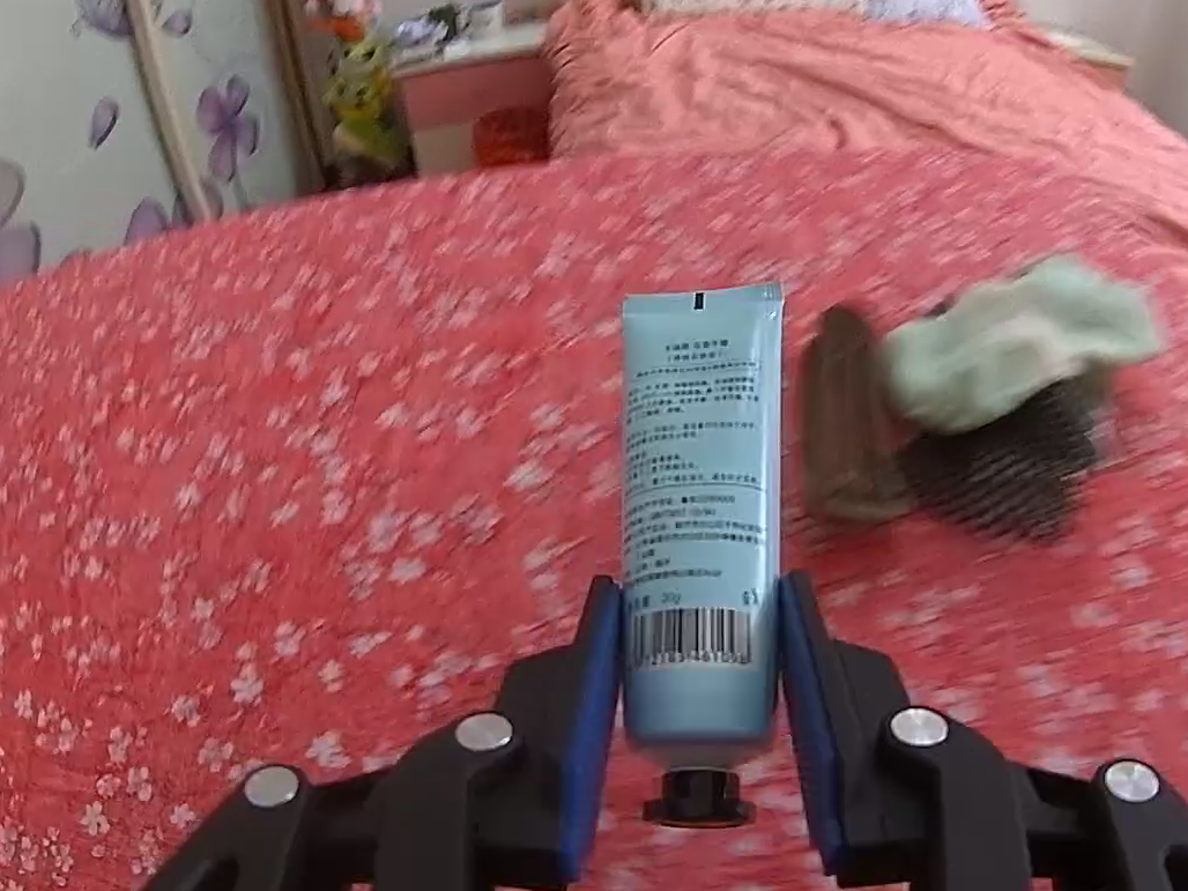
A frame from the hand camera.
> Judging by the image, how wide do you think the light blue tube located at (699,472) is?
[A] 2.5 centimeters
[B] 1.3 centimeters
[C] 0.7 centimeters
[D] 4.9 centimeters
A
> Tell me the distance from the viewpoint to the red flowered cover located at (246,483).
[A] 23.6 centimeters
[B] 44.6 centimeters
A
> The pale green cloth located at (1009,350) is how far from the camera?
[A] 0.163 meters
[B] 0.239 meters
B
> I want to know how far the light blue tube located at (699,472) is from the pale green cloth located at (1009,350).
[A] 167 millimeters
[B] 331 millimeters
A
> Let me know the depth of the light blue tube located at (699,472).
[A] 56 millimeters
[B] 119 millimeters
B
